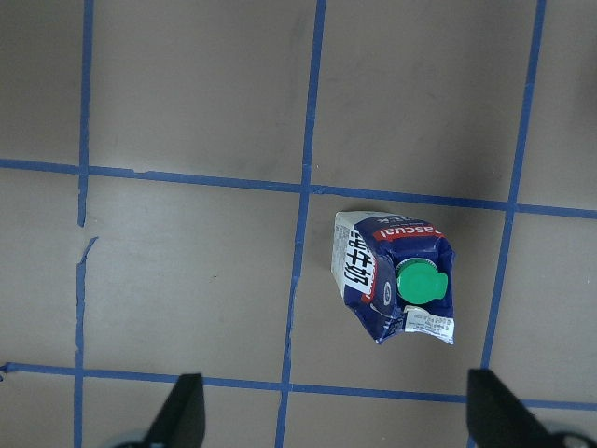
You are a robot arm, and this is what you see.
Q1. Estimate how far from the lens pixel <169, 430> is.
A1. 4.3 in

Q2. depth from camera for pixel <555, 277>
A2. 20.2 in

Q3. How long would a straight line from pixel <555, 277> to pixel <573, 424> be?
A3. 7.8 in

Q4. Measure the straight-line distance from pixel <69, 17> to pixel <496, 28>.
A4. 18.0 in

